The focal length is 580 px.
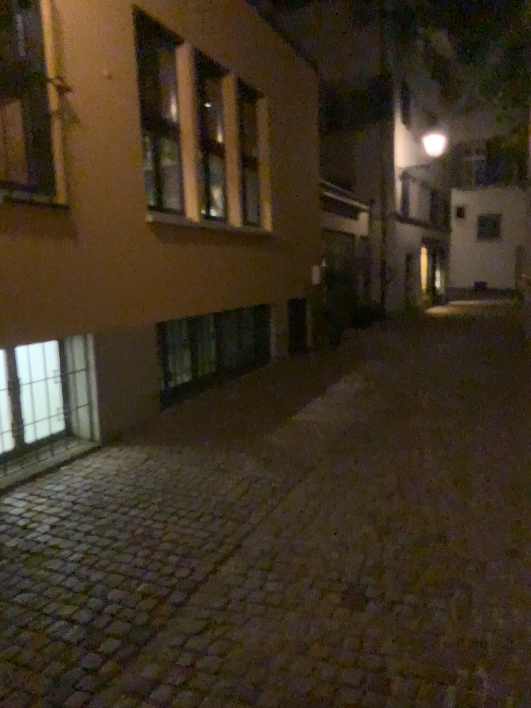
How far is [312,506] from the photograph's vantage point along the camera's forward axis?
12.5ft

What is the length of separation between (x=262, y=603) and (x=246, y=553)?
503 mm

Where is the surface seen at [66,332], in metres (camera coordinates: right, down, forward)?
(-1.64, -0.12, 4.80)

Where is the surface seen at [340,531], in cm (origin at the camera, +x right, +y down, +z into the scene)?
(45, 110, 343)

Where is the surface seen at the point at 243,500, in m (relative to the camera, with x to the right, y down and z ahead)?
(-0.14, 1.05, 3.94)

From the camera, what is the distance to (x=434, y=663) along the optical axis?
7.36ft

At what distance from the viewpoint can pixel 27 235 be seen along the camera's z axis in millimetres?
4344

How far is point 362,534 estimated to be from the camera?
338 centimetres

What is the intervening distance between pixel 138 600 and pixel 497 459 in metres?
2.93

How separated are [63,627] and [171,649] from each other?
54 centimetres

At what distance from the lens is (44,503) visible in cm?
392

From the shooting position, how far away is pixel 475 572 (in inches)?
114

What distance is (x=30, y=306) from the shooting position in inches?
174

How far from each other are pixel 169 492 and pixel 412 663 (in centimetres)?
224

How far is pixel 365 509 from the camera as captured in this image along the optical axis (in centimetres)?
373

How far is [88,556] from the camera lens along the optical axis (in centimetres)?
324
